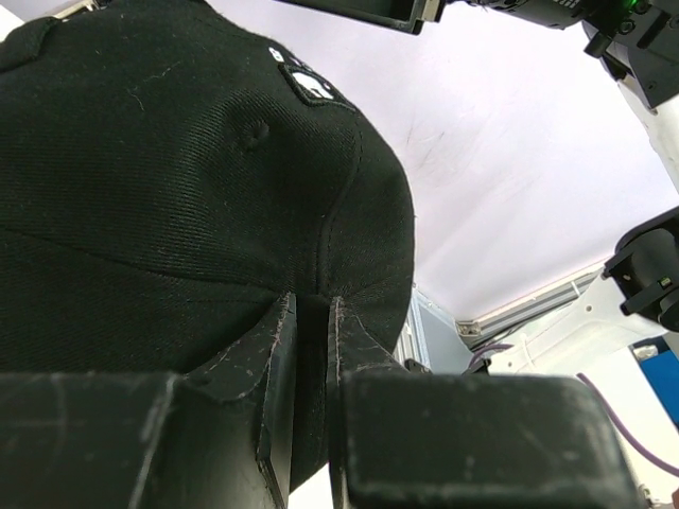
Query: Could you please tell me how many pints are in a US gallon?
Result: There are eight US pints in one US gallon.
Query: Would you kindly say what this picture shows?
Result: It shows a close view of a dark two-fingered gripper holding black stitched fabric, with a pale surface and machine parts behind it.
Query: So is point (153, 269) further from the camera than 2 inches, would you say?
Result: yes
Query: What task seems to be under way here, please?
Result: Gripping a black fabric item
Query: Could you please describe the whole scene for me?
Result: A dark gripper's two fingers are pinching a piece of black, ribbed fabric with stitched seams and a black-and-white design near one edge. Behind it is a pale, whitish surface with a metal frame along its edge. Black and white mechanical parts and a purple cable can be seen on the right.
